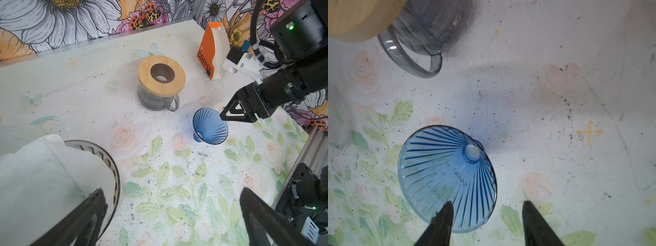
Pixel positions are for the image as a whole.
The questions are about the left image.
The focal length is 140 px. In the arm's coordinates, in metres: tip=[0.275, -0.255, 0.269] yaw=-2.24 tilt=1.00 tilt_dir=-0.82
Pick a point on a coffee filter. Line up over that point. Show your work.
Coffee filter: pixel (34, 174)
Going straight down, the gripper lands at: (146, 202)
Gap right in the picture ~ -0.132 m
Gap up in the picture ~ 0.024 m
Picture right, in the arm's axes = (cos(yaw), sin(yaw)) = (cos(-2.24), sin(-2.24)) = (-0.620, -0.784)
Picture up, in the arm's axes = (-sin(yaw), cos(yaw)) = (0.784, -0.620)
Move = gap right * picture right + gap up * picture up = -0.132 * (-0.620, -0.784) + 0.024 * (0.784, -0.620) = (0.101, 0.089) m
New position = tip + move = (0.275, -0.255) + (0.101, 0.089) = (0.376, -0.166) m
Length of the move = sqrt(0.101**2 + 0.089**2) = 0.135 m
Already lined up (within 0.02 m)? 0.135 >= 0.02, so no
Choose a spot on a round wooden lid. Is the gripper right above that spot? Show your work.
Round wooden lid: pixel (161, 74)
Going straight down, the gripper lands at: (146, 202)
Gap right in the picture ~ 0.010 m
Gap up in the picture ~ 0.276 m
Picture right, in the arm's axes = (cos(yaw), sin(yaw)) = (cos(-2.24), sin(-2.24)) = (-0.620, -0.784)
Picture up, in the arm's axes = (-sin(yaw), cos(yaw)) = (0.784, -0.620)
Move = gap right * picture right + gap up * picture up = 0.010 * (-0.620, -0.784) + 0.276 * (0.784, -0.620) = (0.210, -0.179) m
New position = tip + move = (0.275, -0.255) + (0.210, -0.179) = (0.485, -0.434) m
Length of the move = sqrt(0.210**2 + (-0.179)**2) = 0.276 m
Lined up (within 0.02 m)? 0.276 >= 0.02, so no
